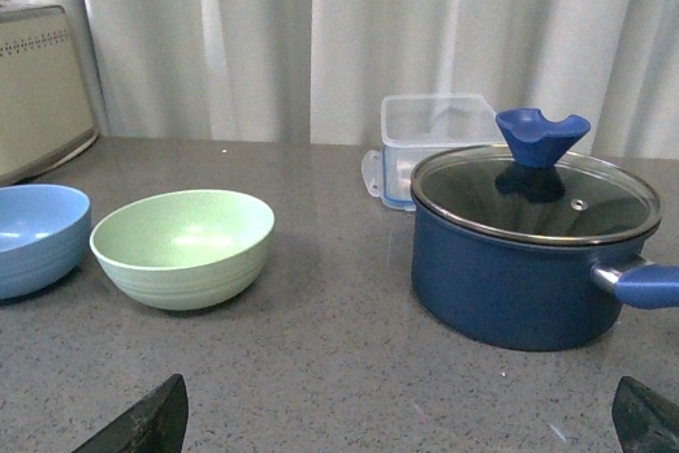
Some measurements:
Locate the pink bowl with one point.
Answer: I can't answer that: there isn't a pink bowl in the photo.
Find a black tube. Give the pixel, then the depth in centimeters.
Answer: No black tube in view, so I can't say.
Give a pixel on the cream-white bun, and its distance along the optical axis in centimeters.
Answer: I don't see any cream-white bun in this image.
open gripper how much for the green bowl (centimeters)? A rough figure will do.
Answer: around 12 centimeters
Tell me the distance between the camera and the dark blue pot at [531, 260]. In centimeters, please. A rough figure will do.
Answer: around 30 centimeters
